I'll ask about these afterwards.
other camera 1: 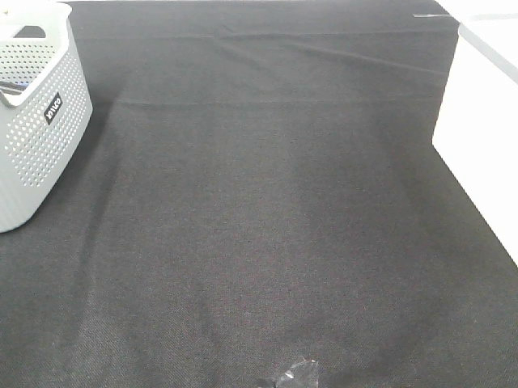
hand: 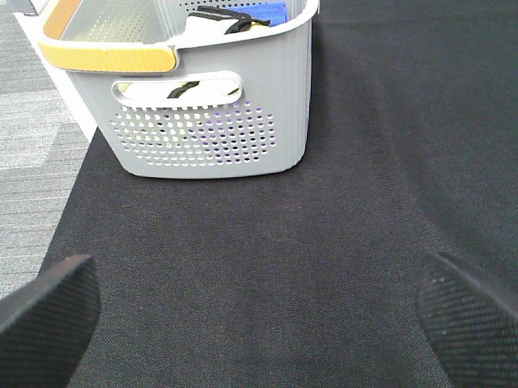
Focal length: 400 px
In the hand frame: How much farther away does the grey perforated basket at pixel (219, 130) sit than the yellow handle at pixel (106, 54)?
The extra depth of the grey perforated basket at pixel (219, 130) over the yellow handle at pixel (106, 54) is 7.2 centimeters.
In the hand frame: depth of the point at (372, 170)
The distance between the lens and the point at (372, 170) is 45.3 centimeters.
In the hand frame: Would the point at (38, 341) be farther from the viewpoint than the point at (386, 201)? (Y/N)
N.
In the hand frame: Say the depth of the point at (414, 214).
The camera is separated from the point at (414, 214) by 41.2 centimeters.
